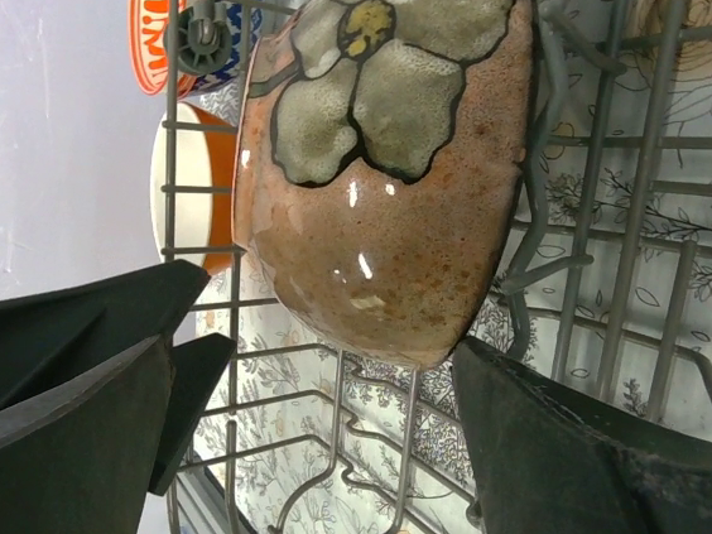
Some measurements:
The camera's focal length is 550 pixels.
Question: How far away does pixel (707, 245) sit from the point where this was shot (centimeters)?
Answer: around 16.0 centimeters

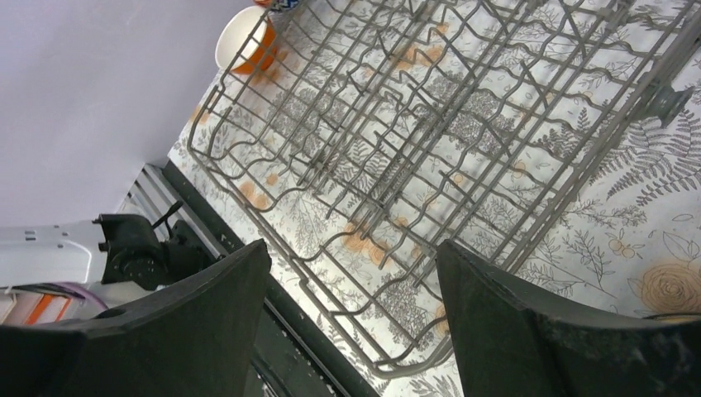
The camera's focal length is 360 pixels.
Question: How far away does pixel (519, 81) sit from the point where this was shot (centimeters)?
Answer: around 37.1 centimeters

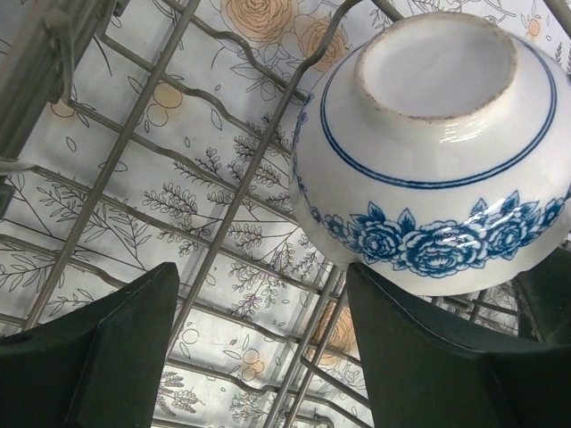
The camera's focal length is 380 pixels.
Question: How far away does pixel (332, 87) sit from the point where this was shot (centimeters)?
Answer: around 13.7 centimeters

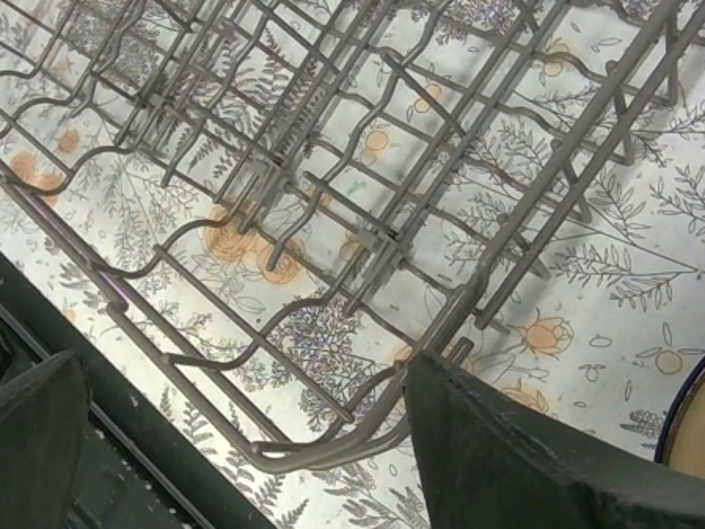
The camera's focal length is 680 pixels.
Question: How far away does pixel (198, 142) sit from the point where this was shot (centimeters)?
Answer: around 42.3 centimeters

